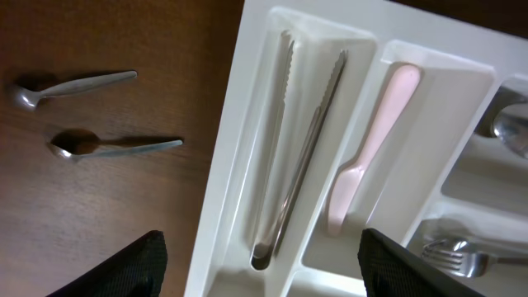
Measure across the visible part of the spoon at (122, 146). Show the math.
Actual size ≈ 13.6 cm
Endpoints: (47, 146), (178, 146)
Size in the image = 178 - 47 = 131 px
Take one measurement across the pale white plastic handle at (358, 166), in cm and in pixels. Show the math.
Actual size ≈ 16.6 cm
Endpoints: (328, 224), (412, 65)
Size in the image = √((412 - 328)² + (224 - 65)²) = 180 px
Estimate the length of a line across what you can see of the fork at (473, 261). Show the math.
Actual size ≈ 2.6 cm
Endpoints: (470, 277), (476, 251)
Size in the image = √((476 - 470)² + (277 - 251)²) = 27 px
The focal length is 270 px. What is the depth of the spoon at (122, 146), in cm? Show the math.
Distance from the camera = focal length · actual size / size in the image = 270 · 13.6 / 131 = 28.0 cm
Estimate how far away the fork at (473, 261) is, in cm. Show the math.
Distance from the camera = focal length · actual size / size in the image = 270 · 2.6 / 27 = 26.0 cm
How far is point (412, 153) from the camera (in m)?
0.232
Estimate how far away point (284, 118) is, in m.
0.243
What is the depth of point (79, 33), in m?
0.228
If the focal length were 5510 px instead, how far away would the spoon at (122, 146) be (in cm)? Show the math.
Distance from the camera = focal length · actual size / size in the image = 5510 · 13.6 / 131 = 572.0 cm
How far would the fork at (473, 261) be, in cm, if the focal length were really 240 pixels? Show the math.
Distance from the camera = focal length · actual size / size in the image = 240 · 2.6 / 27 = 23.1 cm
